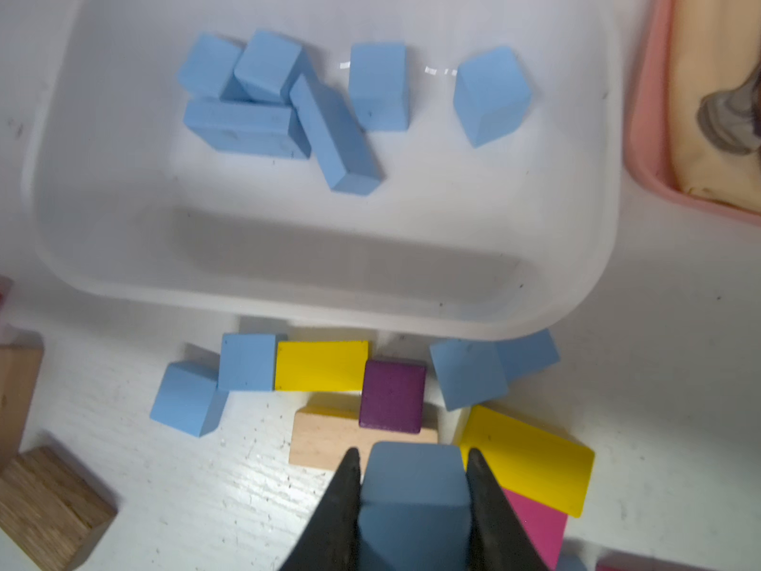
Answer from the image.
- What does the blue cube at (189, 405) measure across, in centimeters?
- 3.4 cm
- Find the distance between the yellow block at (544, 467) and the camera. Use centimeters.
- 14.4 cm
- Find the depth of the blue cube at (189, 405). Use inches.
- 6.7 in
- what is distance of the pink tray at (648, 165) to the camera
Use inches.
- 7.3 in
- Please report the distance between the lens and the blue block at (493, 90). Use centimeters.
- 16.6 cm
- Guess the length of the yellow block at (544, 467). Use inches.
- 2.3 in
